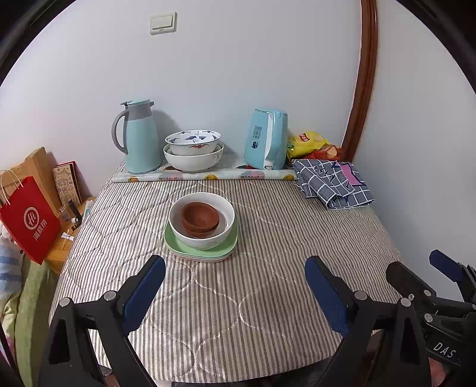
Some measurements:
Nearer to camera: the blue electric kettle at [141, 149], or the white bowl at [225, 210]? white bowl
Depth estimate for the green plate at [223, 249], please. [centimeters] 32.8
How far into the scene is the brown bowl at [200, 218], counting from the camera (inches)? 13.7
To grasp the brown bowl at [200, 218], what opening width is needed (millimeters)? 71
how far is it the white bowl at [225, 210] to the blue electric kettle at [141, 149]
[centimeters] 36.2
